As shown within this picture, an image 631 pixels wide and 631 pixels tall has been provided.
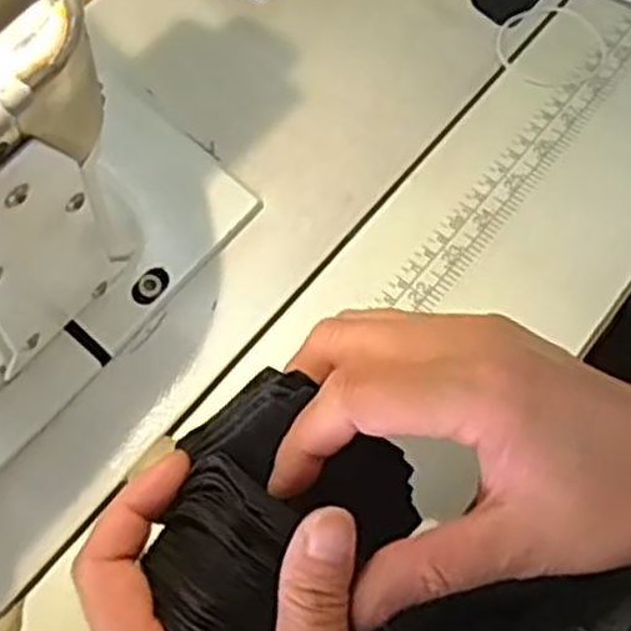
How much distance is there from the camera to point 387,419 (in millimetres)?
265

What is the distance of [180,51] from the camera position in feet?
1.403

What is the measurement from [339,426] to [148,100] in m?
0.215

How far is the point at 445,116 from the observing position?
0.436m

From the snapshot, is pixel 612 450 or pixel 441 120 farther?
pixel 441 120

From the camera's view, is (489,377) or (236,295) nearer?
(489,377)

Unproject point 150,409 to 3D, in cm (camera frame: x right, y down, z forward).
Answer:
(-7.0, 3.9, 37.4)

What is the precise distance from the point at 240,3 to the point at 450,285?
182mm

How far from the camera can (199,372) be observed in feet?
1.248

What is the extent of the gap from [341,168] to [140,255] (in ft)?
0.352

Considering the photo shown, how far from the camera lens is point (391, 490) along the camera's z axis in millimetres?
299

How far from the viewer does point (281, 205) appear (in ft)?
1.342

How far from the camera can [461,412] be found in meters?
0.258

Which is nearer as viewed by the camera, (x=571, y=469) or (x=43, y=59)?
(x=43, y=59)

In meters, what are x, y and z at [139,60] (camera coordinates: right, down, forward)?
(-0.088, -0.127, 0.423)

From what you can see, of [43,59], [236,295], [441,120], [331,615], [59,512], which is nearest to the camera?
[43,59]

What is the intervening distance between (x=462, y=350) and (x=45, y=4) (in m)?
0.158

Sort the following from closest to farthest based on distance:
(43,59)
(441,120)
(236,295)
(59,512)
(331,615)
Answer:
(43,59) → (331,615) → (59,512) → (236,295) → (441,120)

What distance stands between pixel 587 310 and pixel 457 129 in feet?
0.348

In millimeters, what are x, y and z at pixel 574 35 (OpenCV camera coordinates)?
(135, -147, 453)

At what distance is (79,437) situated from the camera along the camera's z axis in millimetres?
365

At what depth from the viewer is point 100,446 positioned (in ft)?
1.200

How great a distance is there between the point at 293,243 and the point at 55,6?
0.643 ft
